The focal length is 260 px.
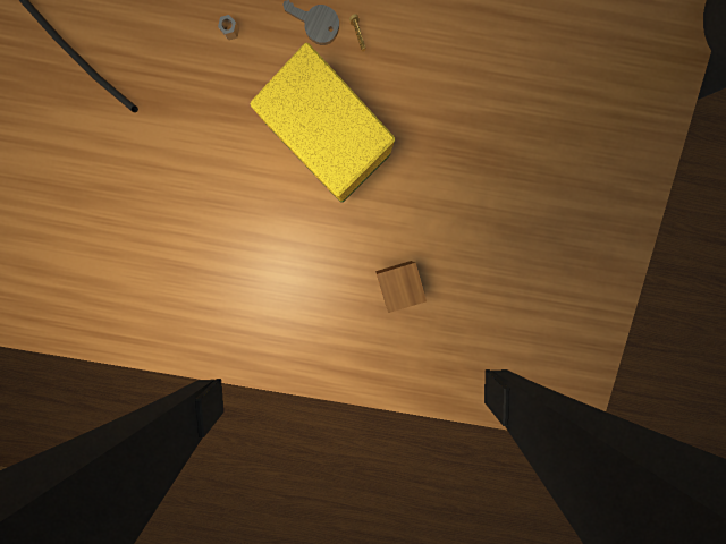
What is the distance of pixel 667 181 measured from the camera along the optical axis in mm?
227

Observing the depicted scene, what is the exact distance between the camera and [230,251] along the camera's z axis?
0.237 metres

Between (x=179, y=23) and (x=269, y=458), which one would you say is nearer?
(x=179, y=23)

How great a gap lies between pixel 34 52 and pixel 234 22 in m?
0.172

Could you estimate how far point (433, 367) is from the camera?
24.7cm

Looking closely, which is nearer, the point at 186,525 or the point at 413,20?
the point at 413,20

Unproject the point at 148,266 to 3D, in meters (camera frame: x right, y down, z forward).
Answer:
(-0.195, -0.005, 0.239)

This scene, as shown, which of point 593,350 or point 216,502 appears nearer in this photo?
point 593,350

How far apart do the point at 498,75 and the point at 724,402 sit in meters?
1.452

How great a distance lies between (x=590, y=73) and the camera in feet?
0.717

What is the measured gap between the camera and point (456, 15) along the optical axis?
21.4 cm

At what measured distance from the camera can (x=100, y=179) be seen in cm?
23.1

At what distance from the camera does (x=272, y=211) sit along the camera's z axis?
23.3cm

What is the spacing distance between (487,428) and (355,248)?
993mm

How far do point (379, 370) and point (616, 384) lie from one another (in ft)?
3.638

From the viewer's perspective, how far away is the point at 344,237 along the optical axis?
0.770 ft

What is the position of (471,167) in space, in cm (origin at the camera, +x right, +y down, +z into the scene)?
(9.3, -9.0, 22.7)
